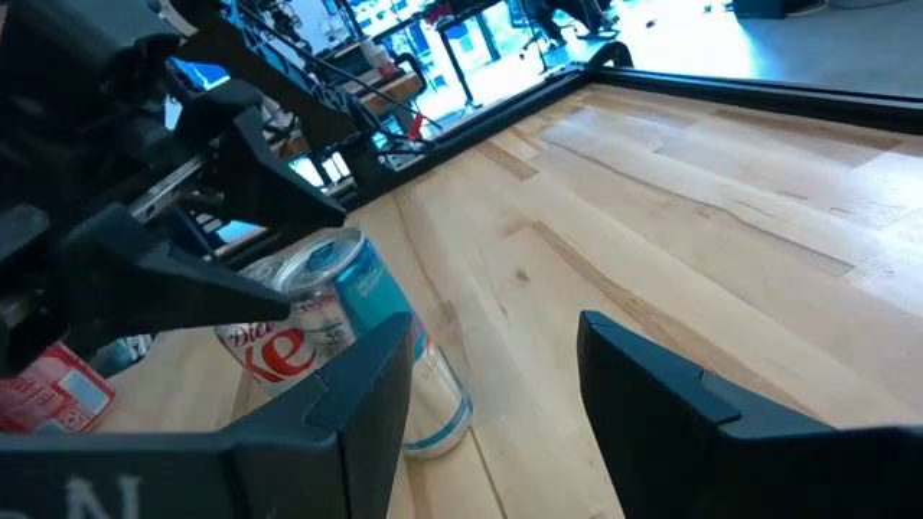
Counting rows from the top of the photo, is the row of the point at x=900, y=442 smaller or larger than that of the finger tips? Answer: The row number is larger for the point at x=900, y=442.
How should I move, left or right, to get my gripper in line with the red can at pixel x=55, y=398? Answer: That's left.
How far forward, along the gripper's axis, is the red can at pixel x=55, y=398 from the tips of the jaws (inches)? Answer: Around 8.1 in to go.
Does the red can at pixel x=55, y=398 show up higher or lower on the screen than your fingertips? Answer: The red can at pixel x=55, y=398 is lower in the photo.
